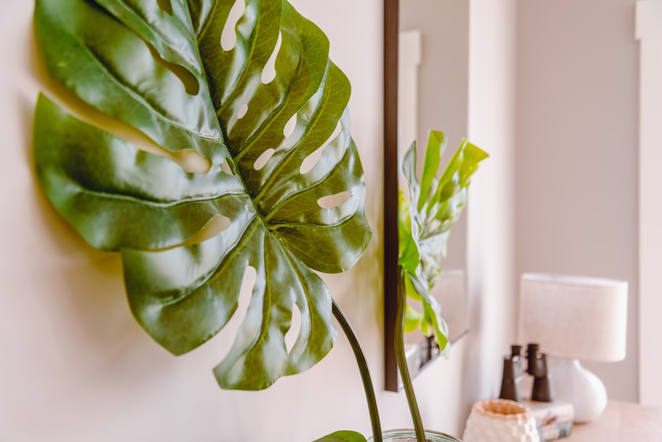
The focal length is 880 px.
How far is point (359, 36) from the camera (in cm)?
156.3
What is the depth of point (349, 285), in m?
1.546
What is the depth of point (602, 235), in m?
2.750
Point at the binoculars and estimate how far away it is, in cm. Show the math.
Location: (531, 370)
Edge pixels: (520, 345), (531, 399)
Span in pixels = sqrt((531 - 520)^2 + (399 - 345)^2) = 55 px
Real span ≈ 14.1 cm
Distance = focal length * real span / span in pixels = 880 * 14.1 / 55 = 225.6 cm
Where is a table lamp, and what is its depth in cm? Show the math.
Location: (574, 333)
Edge pixels: (561, 276), (594, 419)
Span in pixels = sqrt((594 - 561)^2 + (419 - 276)^2) = 147 px
Real span ≈ 37.8 cm
Distance = focal length * real span / span in pixels = 880 * 37.8 / 147 = 226.3 cm
